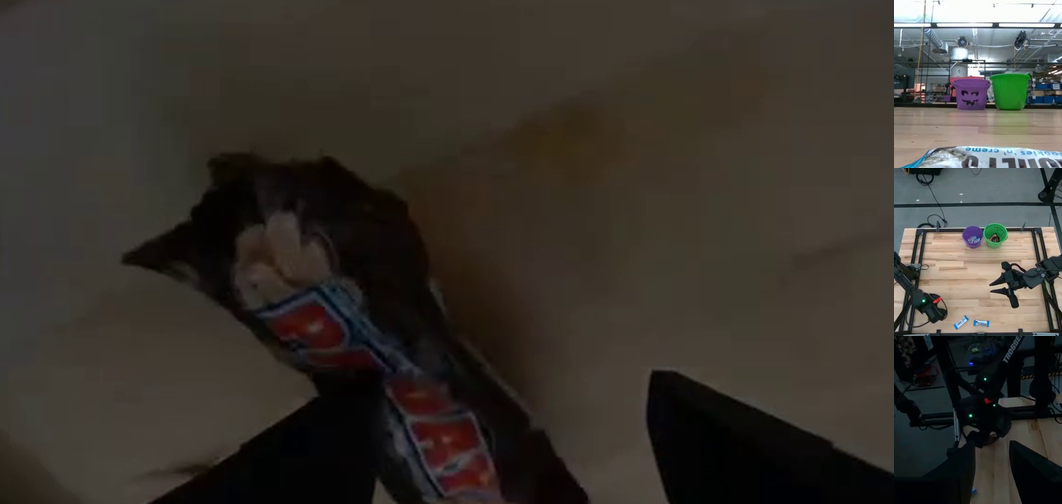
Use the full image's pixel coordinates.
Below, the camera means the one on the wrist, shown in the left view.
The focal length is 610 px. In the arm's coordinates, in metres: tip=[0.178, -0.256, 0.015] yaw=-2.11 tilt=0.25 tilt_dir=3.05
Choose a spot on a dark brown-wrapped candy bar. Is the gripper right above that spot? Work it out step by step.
Dark brown-wrapped candy bar: at (376, 369)
Where the gripper would land: (519, 394)
Error right in the picture ≈ -0.026 m
Error up in the picture ≈ 0.012 m
Picture right, in the arm's axes = (cos(yaw), sin(yaw)) = (cos(-2.11), sin(-2.11)) = (-0.513, -0.858)
Picture up, in the arm's axes = (-sin(yaw), cos(yaw)) = (0.858, -0.513)
Move = error right × picture right + error up × picture up = -0.026 × (-0.513, -0.858) + 0.012 × (0.858, -0.513) = (0.024, 0.016) m
New position = tip + move = (0.178, -0.256) + (0.024, 0.016) = (0.202, -0.240) m
Distance to move = √(0.024² + 0.016²) = 0.029 m
Lined up (within 0.02 m)? 0.029 ≥ 0.02, so no
